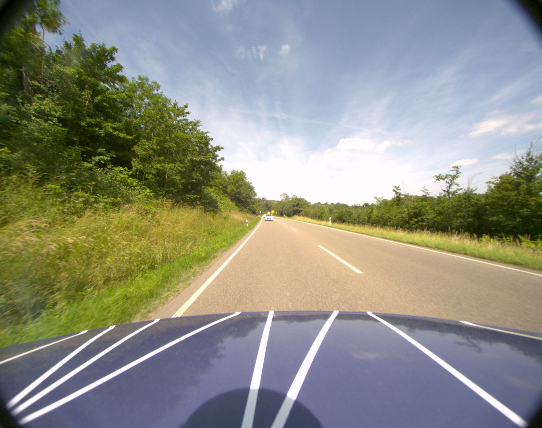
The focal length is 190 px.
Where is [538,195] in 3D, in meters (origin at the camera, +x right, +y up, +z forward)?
(16.40, 1.27, 11.72)

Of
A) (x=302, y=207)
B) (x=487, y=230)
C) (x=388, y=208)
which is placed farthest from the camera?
(x=302, y=207)

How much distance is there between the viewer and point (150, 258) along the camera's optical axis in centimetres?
580

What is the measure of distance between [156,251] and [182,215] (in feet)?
19.7

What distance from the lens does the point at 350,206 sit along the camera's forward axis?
39.1 meters

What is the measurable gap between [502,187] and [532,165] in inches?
159

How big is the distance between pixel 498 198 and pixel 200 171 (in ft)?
79.8

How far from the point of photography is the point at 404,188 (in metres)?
24.6

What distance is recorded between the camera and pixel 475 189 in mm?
17387

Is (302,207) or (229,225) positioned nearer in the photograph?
(229,225)

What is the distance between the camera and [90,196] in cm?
738

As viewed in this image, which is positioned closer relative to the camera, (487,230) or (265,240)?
(265,240)

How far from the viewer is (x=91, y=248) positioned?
5165 mm

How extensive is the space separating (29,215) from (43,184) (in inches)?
77.6

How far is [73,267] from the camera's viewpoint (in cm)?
427

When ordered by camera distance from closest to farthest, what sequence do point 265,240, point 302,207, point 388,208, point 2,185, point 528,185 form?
point 2,185
point 265,240
point 528,185
point 388,208
point 302,207

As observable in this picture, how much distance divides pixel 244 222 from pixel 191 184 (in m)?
12.9

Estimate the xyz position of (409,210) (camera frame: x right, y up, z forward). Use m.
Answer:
(18.04, 0.77, 24.97)

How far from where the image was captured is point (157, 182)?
14.3 metres

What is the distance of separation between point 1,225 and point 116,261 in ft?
7.73

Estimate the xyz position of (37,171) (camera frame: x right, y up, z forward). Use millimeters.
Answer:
(-7169, 1366, 5829)

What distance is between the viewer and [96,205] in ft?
23.5

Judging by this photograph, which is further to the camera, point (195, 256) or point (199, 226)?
point (199, 226)
